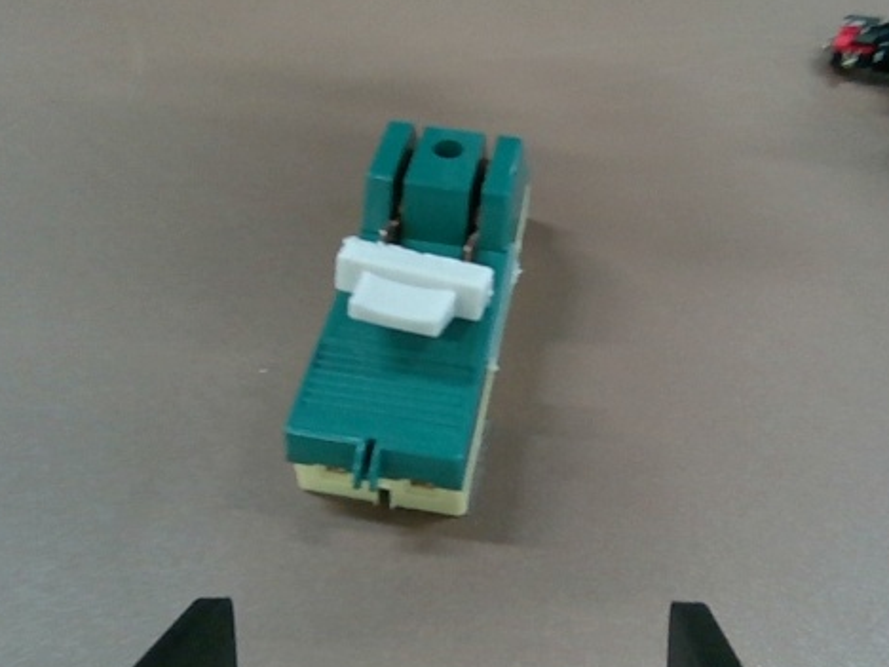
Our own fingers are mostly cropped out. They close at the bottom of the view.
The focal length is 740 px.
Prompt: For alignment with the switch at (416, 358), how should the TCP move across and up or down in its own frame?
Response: left: 10 mm and up: 62 mm

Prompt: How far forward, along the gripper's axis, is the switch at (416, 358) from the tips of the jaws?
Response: 24 mm

